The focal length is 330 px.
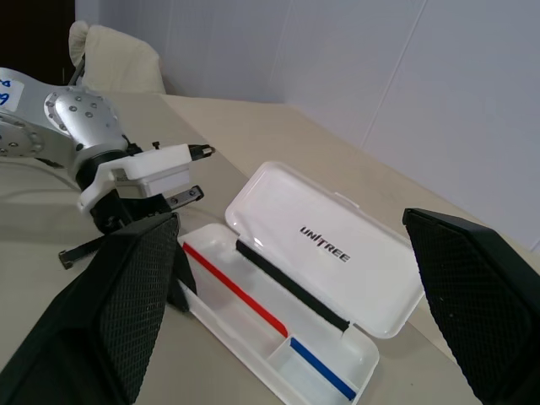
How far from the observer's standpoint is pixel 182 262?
0.290 meters

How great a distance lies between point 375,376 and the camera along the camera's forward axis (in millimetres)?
278

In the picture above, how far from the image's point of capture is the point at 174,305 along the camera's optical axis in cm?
27.9

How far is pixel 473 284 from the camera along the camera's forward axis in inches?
2.75

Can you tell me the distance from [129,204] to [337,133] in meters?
0.675

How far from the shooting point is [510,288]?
6.1 centimetres

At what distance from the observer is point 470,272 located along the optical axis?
0.071 m

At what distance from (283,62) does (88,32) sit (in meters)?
0.645

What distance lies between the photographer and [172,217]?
99mm

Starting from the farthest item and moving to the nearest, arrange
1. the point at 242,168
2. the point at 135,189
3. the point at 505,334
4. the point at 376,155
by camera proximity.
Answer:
the point at 376,155
the point at 242,168
the point at 135,189
the point at 505,334

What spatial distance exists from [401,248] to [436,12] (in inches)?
23.21

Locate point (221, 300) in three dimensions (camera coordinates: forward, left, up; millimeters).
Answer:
(307, 41, -91)

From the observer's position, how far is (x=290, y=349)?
28.3 centimetres

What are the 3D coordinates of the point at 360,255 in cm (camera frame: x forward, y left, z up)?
(31.2, -8.9, -5.0)

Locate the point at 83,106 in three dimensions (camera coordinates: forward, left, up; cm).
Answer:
(26.9, 14.9, 7.8)

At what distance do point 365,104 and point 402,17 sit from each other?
19.0 centimetres

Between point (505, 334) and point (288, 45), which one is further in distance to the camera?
point (288, 45)

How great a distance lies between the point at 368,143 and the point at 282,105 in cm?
26.8

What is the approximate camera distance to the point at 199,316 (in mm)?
274

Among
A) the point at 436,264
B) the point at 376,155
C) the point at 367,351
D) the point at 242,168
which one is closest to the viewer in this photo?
the point at 436,264

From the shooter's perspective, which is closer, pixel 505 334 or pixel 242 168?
pixel 505 334

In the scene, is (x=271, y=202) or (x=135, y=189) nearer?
(x=135, y=189)

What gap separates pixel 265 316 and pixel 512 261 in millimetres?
259
